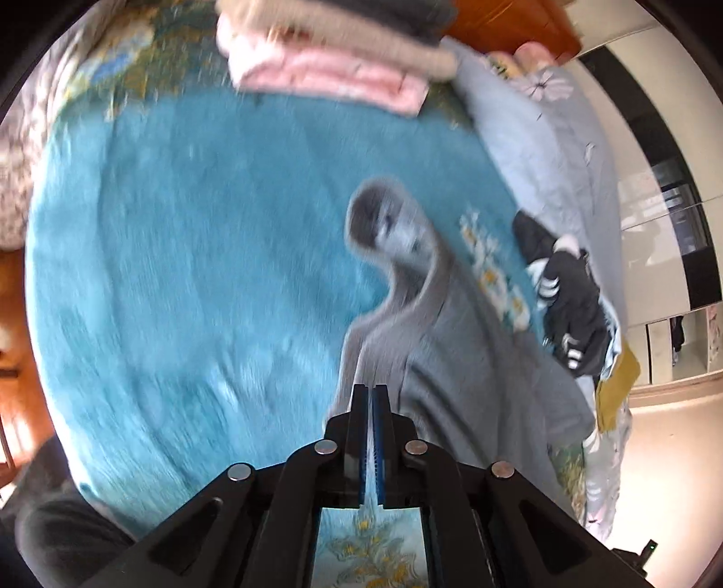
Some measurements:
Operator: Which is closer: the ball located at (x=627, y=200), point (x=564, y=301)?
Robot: Ball not visible
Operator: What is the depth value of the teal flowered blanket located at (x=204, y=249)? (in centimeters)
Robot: 17.3 cm
